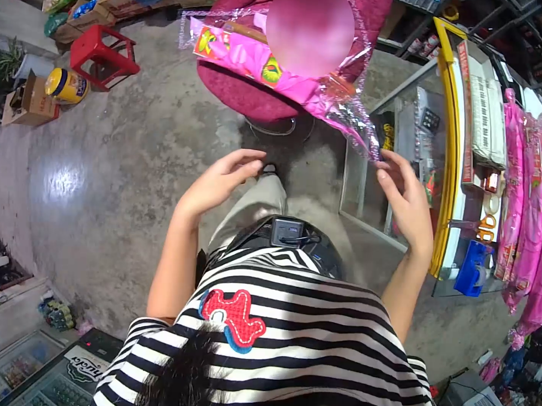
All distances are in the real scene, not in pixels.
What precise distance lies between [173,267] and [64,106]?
2275 millimetres

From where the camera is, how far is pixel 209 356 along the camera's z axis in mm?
151

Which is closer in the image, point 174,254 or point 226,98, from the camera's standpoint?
point 174,254

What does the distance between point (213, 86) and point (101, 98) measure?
152.8 centimetres

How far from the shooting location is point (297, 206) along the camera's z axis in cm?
134.2

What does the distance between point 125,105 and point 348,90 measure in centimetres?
157.8

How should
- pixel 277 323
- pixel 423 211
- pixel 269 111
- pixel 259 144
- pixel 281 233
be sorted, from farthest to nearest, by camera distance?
pixel 259 144 → pixel 269 111 → pixel 281 233 → pixel 423 211 → pixel 277 323

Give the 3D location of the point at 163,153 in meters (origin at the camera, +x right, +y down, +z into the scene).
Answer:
(-0.701, -0.332, 1.407)

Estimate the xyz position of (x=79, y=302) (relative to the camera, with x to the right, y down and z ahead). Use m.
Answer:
(-1.914, 0.995, 1.614)

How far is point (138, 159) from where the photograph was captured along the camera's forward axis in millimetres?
1417

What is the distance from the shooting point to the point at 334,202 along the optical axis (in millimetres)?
1361

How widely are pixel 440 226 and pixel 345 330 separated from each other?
1.106 ft

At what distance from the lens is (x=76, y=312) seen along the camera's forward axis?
168.3 cm

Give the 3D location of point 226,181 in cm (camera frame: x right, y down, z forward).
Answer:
(-6.3, -3.0, 32.7)

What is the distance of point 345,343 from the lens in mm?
176

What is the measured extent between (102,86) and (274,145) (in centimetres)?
145.1

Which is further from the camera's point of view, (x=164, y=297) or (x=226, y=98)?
(x=226, y=98)

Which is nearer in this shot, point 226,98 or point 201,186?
point 201,186

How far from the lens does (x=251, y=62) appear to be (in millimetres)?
462

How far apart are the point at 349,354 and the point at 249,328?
9.2cm

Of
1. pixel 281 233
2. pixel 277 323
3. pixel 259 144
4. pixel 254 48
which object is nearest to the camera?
pixel 277 323

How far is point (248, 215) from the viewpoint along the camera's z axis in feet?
1.899

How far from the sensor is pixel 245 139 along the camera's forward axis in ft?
4.425
